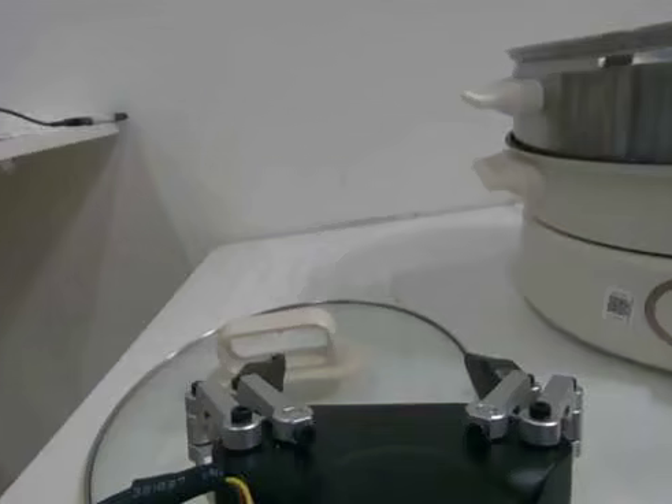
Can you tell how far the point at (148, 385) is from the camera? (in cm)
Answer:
Approx. 38.4 cm.
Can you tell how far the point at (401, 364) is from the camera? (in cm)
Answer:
Approx. 35.4 cm.
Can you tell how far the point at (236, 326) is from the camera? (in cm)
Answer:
Approx. 31.9 cm.
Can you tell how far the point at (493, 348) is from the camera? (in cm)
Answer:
Approx. 35.9 cm.
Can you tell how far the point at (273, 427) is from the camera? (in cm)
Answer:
Approx. 15.6 cm.
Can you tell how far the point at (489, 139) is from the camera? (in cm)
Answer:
Approx. 64.5 cm.
